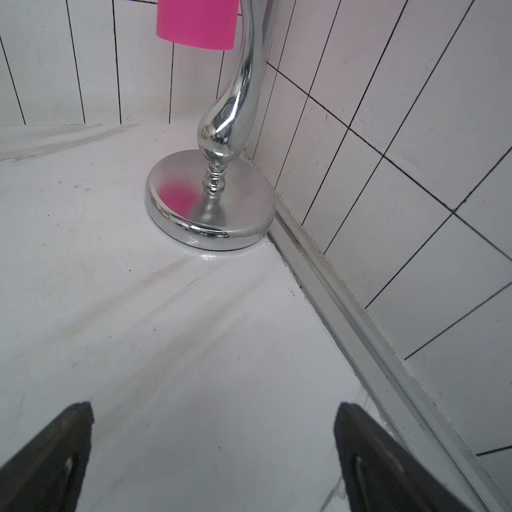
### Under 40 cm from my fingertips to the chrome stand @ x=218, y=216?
yes

